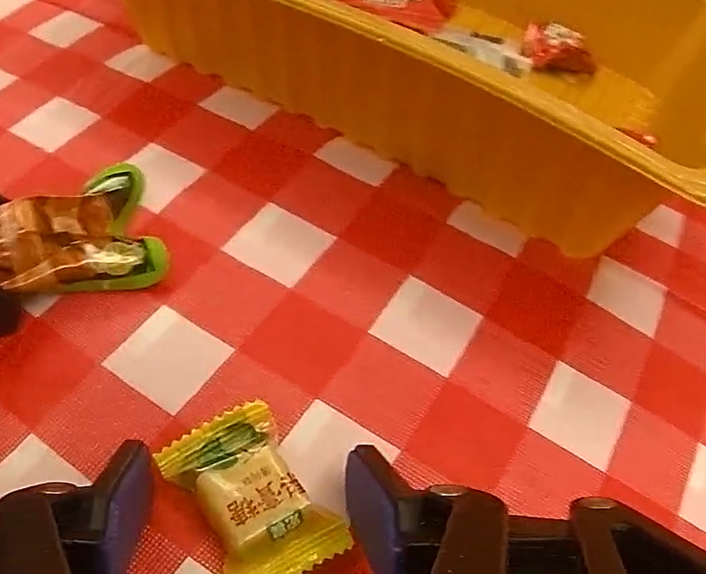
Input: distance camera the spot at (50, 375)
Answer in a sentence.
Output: The distance between the lens and the spot at (50, 375) is 17.9 cm.
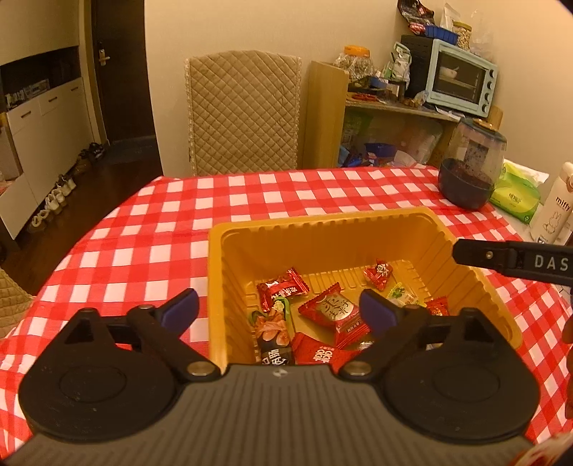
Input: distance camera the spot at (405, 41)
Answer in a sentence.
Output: The distance between the lens and the spot at (405, 41) is 93.8 cm.
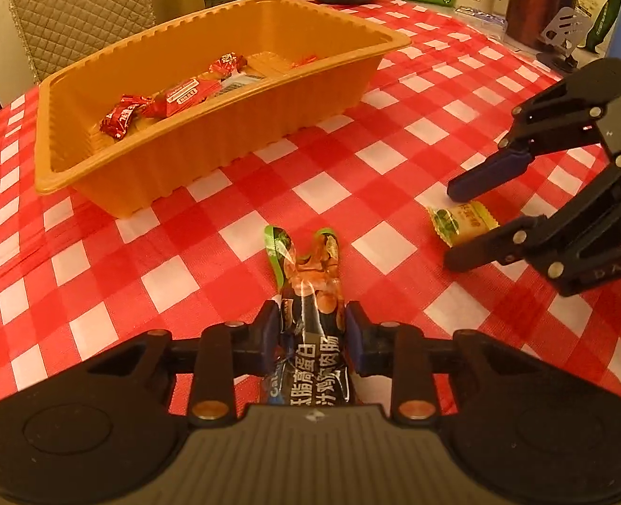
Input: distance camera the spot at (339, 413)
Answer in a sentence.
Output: The distance between the lens and the spot at (339, 413) is 6.2 cm.
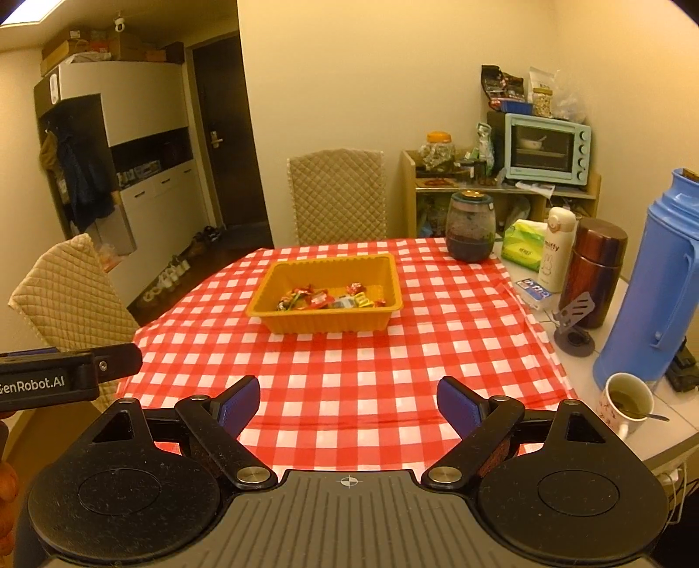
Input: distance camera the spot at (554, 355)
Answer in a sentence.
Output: The distance between the lens and the spot at (554, 355) is 48.4 cm.
